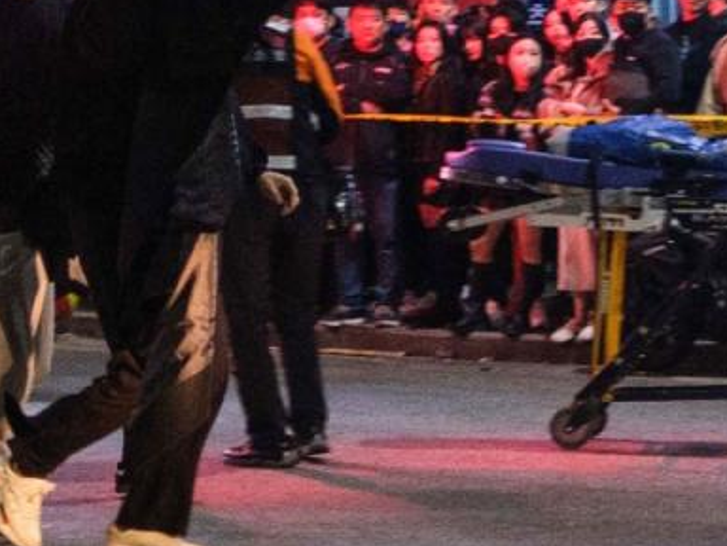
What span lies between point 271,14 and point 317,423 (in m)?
3.15

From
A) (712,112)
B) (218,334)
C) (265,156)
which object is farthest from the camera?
(712,112)

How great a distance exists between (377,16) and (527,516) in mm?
7659

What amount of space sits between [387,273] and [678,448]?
5.46 metres

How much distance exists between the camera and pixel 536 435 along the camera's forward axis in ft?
38.6

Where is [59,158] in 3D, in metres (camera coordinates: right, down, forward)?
(-0.88, -0.33, 8.37)

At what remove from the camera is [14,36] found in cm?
870

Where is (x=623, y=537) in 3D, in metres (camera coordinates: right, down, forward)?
(0.79, 0.81, 8.80)

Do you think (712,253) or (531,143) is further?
(531,143)

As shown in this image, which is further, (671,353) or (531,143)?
(531,143)

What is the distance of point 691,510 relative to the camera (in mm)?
9428

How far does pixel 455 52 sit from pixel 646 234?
4.54 m

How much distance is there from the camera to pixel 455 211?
51.4ft

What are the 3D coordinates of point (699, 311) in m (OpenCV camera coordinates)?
(1.34, 0.16, 11.46)

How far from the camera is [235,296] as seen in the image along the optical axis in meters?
10.4

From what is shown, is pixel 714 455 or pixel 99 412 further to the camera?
pixel 714 455

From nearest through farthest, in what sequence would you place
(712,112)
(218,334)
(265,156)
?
1. (218,334)
2. (265,156)
3. (712,112)

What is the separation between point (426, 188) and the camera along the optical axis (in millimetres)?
16351

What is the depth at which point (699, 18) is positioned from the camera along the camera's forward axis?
52.6ft

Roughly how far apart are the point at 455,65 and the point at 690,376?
8.80ft

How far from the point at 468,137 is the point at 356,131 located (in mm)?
640

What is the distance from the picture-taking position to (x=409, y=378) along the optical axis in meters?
14.4

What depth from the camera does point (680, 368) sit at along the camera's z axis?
47.8 ft
